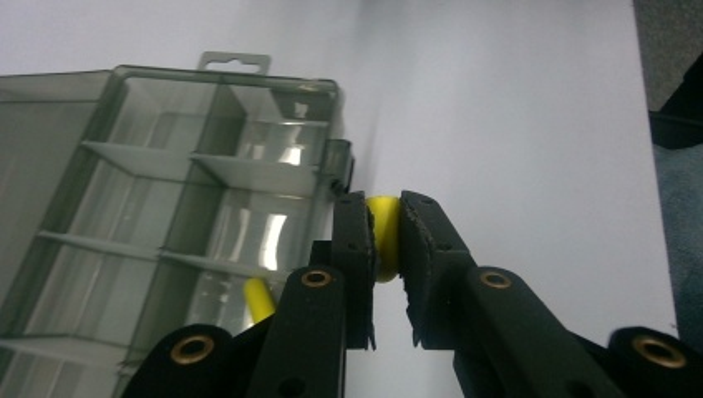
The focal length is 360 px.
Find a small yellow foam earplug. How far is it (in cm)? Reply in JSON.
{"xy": [383, 204], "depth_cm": 8.9}
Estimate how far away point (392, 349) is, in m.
0.17
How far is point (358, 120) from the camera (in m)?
0.22
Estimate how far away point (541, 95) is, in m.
0.21
